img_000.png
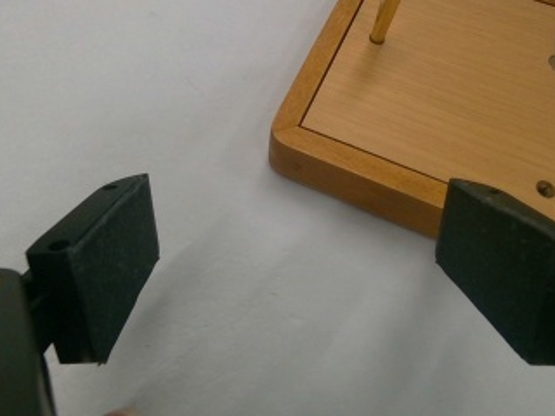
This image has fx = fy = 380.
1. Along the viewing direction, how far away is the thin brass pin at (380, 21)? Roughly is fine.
0.14 m.
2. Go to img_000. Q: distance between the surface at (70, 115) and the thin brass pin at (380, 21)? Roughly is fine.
0.12 m.
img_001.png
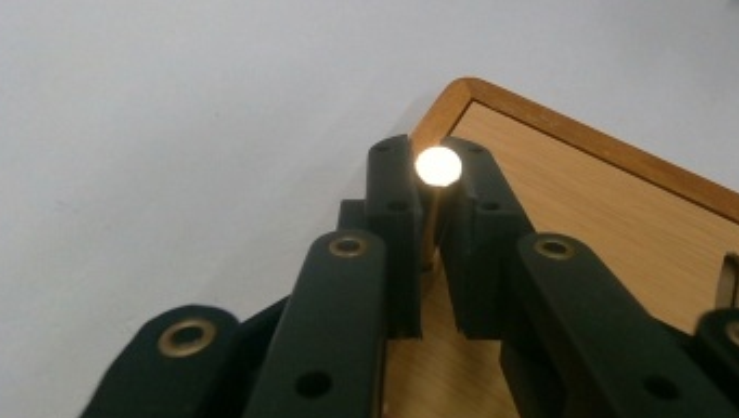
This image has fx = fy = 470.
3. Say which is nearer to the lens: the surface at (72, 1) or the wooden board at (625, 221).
The wooden board at (625, 221).
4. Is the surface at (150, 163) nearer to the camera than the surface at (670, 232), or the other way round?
The surface at (670, 232).
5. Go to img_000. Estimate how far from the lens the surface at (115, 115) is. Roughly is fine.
0.14 m.
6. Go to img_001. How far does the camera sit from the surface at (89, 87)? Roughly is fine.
0.16 m.
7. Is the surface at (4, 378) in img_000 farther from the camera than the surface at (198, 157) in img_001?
No.
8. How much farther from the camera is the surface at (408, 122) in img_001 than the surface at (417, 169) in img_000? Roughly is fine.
0.03 m.
